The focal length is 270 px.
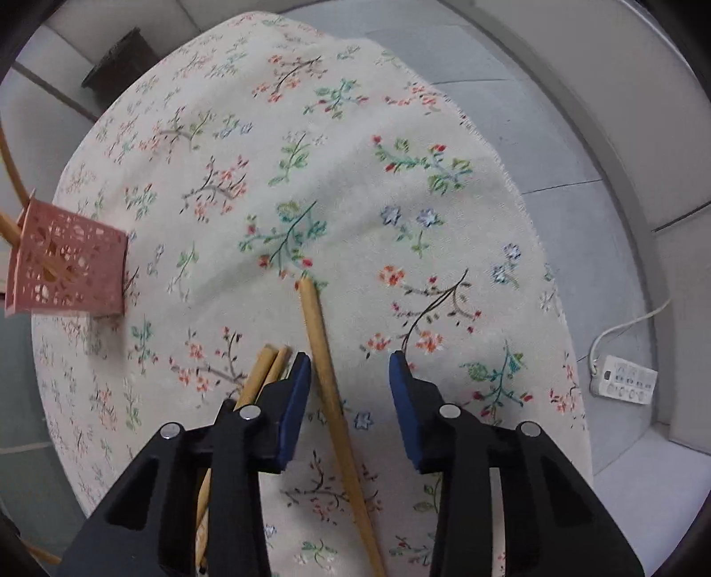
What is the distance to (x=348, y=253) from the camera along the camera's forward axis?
0.439ft

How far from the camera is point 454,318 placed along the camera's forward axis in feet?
0.40

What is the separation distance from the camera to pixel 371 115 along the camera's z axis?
5.53 inches

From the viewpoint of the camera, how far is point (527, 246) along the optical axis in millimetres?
122

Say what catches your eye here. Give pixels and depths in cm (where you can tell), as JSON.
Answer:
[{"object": "basket", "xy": [67, 271]}, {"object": "single chopstick", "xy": [326, 377], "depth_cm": 12.7}, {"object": "power strip", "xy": [625, 379]}]

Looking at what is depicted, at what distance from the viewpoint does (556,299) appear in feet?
0.39

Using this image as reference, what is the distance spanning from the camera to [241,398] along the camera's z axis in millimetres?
129

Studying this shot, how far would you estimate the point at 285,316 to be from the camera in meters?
0.14

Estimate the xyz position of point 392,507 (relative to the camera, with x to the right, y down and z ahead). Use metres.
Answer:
(0.023, 0.117, 0.115)

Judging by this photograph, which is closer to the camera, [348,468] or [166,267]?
[348,468]

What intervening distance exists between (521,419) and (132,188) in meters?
0.33

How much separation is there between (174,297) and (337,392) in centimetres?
11.7

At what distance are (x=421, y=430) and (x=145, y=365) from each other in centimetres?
18.3

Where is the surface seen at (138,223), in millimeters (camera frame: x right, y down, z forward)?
(-171, -57, 166)

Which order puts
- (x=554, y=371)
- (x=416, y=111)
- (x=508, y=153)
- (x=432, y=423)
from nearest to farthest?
(x=432, y=423)
(x=554, y=371)
(x=416, y=111)
(x=508, y=153)

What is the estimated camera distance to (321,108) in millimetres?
151

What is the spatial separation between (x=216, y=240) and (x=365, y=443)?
0.14 metres

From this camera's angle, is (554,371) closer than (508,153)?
Yes
